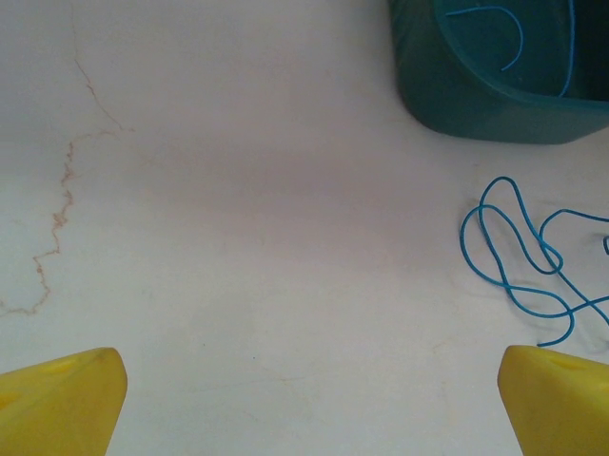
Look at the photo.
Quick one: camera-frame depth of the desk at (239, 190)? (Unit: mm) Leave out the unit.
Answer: 201
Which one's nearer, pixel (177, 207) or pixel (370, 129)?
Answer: pixel (177, 207)
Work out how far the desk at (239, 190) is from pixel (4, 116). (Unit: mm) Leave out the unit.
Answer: 121
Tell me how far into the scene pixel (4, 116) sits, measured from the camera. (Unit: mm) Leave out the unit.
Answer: 185
